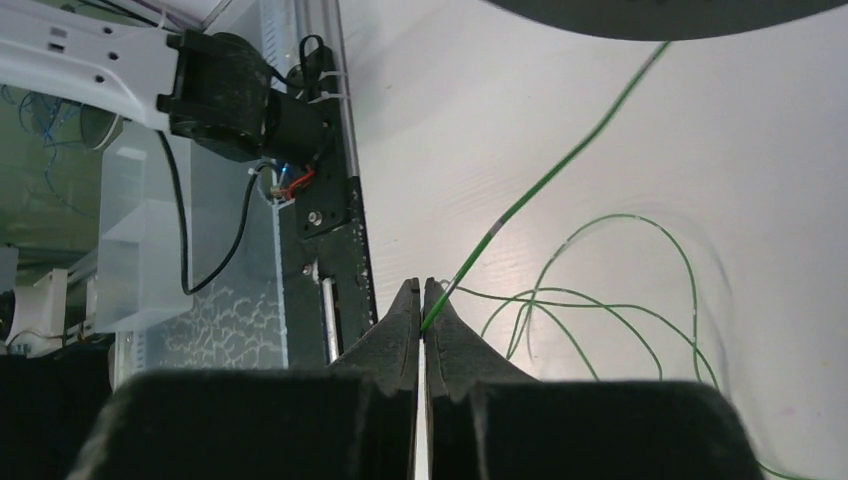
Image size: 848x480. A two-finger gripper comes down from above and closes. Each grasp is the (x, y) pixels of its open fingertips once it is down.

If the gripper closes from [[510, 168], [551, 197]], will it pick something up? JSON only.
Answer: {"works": false, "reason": "misses"}

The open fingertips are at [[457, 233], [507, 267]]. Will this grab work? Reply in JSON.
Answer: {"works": true}

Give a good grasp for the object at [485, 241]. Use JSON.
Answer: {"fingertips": [[475, 231], [502, 252]]}

